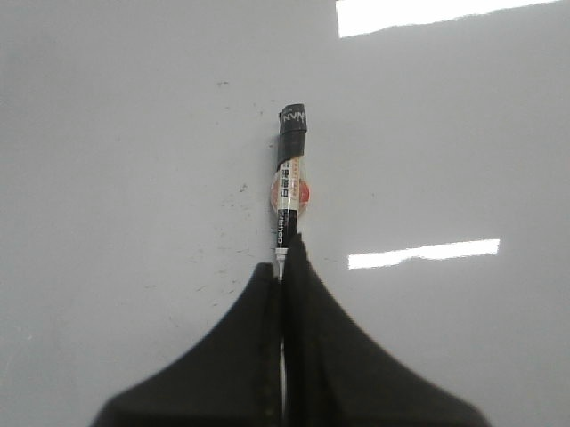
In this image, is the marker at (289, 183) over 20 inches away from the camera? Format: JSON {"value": false}
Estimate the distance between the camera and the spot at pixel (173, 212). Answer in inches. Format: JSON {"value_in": 13.7}
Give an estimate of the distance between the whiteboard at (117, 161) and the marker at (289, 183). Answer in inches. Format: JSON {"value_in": 5.8}
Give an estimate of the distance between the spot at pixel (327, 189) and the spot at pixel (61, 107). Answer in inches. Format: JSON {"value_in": 9.3}
